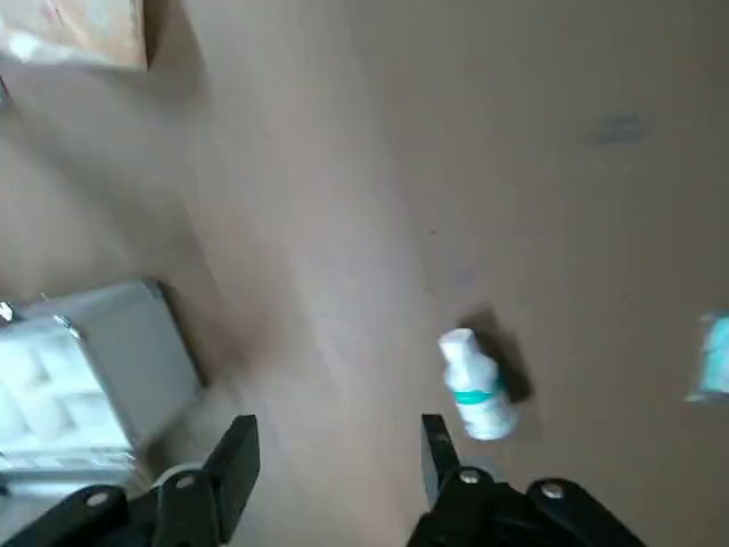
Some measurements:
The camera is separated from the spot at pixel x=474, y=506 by 9.3 centimeters.
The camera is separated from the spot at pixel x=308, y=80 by 38.4 centimeters.
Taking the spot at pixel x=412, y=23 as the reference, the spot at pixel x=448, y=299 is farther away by 7.1 centimeters.
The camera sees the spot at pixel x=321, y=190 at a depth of 41.5 centimeters.
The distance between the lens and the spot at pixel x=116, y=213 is 50.3 centimeters.
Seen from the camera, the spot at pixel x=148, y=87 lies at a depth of 43.5 centimeters.
